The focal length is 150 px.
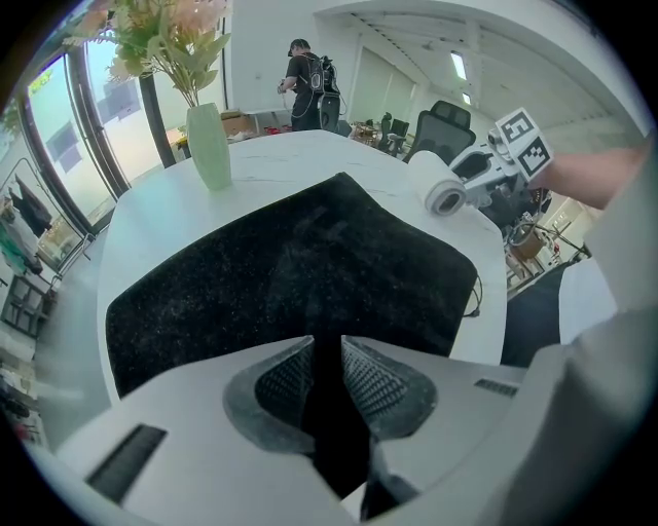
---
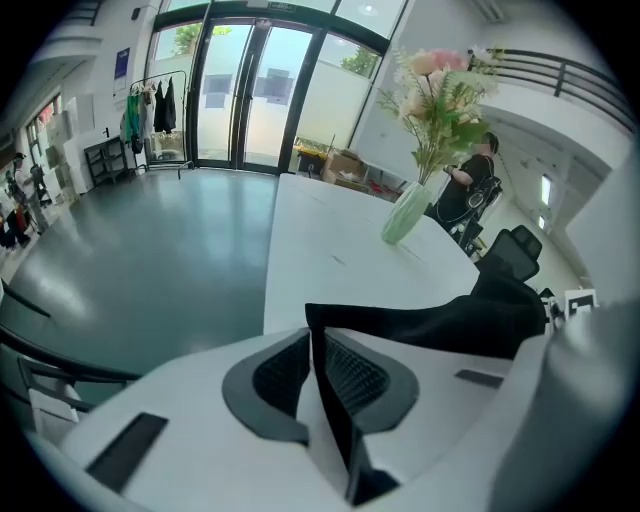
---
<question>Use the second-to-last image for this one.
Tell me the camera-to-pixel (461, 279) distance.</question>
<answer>Approximately 14.9 centimeters</answer>
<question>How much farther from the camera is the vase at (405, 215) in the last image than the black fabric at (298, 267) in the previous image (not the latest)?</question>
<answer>11.3 centimeters</answer>
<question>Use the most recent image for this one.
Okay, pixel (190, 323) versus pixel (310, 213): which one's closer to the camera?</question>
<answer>Pixel (310, 213)</answer>
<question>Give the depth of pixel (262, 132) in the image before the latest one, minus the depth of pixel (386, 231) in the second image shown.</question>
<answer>117.3 centimeters</answer>
